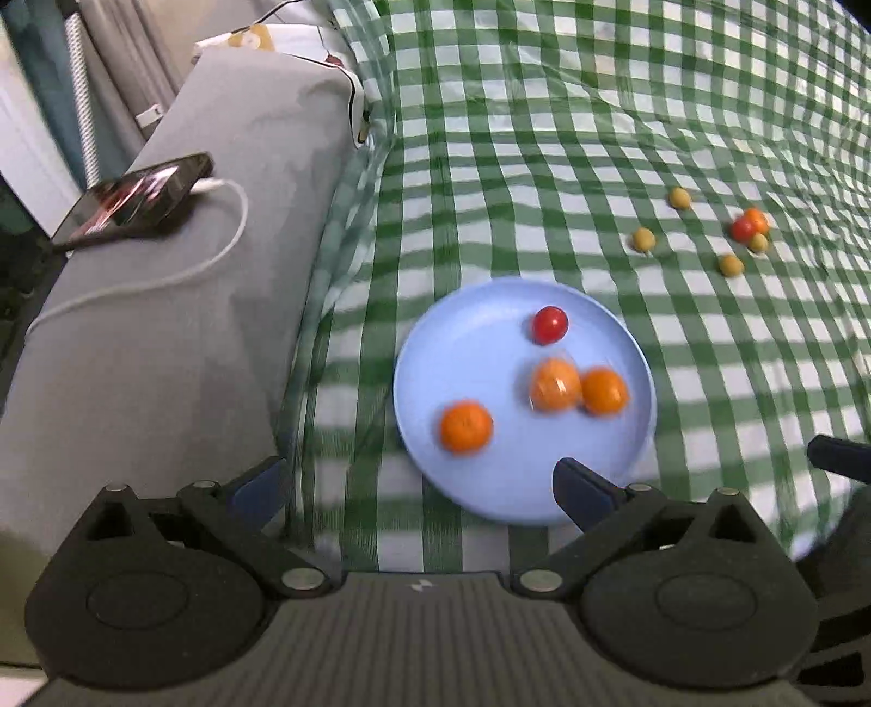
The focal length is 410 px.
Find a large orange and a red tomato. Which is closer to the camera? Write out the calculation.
Large orange: pixel (467, 423), depth ≈ 27.1 cm
Red tomato: pixel (551, 322), depth ≈ 30.7 cm
Comparison: 27.1 < 30.7
Closer to the camera: large orange
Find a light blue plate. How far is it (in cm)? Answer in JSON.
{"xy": [470, 347], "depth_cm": 32.4}
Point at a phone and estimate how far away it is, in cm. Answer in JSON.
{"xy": [137, 204], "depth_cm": 21.3}
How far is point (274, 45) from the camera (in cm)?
40.3
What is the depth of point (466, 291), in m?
0.330
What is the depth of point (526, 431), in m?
0.289
